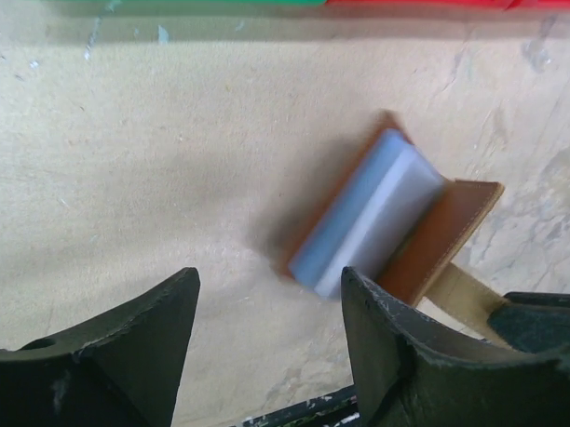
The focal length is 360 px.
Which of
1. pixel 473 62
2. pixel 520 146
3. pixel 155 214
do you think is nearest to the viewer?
pixel 155 214

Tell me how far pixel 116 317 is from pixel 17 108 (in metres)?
0.113

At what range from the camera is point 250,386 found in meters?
0.233

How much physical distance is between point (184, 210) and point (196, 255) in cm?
2.6

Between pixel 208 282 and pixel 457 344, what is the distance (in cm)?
15.4

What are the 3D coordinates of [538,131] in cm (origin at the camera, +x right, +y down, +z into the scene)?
(20.9, -6.7, 29.3)

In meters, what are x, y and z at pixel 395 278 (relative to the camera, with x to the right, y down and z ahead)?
(0.059, 0.035, 0.194)

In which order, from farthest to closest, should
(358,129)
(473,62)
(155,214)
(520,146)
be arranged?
(520,146), (473,62), (358,129), (155,214)

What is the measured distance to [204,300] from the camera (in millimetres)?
204

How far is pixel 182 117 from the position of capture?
0.176m

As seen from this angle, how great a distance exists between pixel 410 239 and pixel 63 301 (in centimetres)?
18.3

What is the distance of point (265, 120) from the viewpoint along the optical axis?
19.4cm

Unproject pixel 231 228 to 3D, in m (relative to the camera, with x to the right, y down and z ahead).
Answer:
(-0.030, 0.008, 0.201)

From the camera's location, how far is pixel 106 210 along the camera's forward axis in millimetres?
172

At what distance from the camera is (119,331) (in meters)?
0.081

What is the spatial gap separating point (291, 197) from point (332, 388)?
0.497 feet

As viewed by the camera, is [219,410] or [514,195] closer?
[219,410]

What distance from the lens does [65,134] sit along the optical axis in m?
0.158

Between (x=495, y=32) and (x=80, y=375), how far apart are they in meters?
0.302

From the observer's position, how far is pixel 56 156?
0.158 meters

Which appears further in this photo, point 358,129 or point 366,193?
point 358,129

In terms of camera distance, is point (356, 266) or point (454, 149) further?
point (454, 149)

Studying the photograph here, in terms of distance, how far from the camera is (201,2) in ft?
0.548
